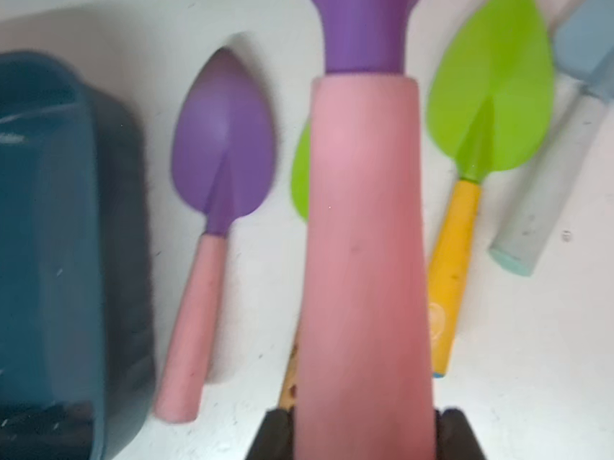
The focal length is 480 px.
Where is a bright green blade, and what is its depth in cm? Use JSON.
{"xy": [495, 75], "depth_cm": 29.9}
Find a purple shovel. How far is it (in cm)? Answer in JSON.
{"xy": [226, 138], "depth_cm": 32.2}
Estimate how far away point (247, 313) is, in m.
0.317
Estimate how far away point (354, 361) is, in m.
0.069
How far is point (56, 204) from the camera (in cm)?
34.3
